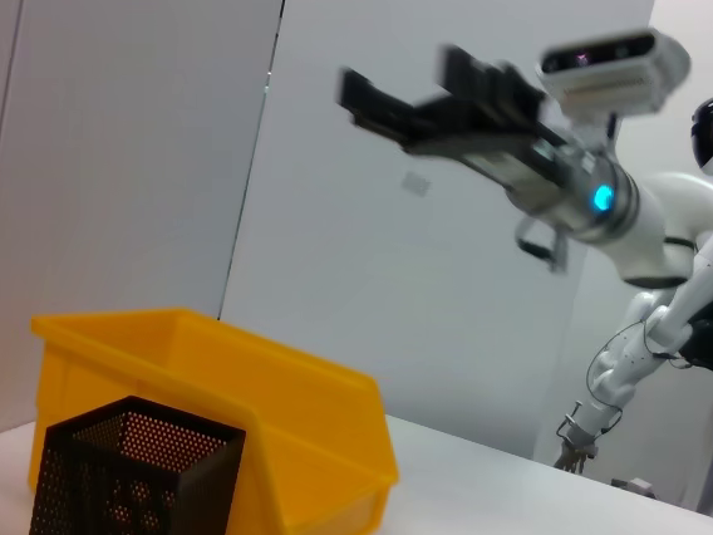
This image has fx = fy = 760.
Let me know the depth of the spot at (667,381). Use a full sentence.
Looking through the camera, the spot at (667,381) is about 246.3 centimetres away.
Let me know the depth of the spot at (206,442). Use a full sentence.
Looking through the camera, the spot at (206,442) is about 40.9 centimetres away.
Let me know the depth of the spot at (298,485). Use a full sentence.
Looking through the camera, the spot at (298,485) is about 53.5 centimetres away.
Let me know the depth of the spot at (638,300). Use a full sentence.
Looking through the camera, the spot at (638,300) is about 207.7 centimetres away.
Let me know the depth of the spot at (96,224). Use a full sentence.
Looking through the camera, the spot at (96,224) is about 64.4 centimetres away.
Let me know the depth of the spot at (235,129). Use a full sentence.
Looking through the camera, the spot at (235,129) is about 83.9 centimetres away.
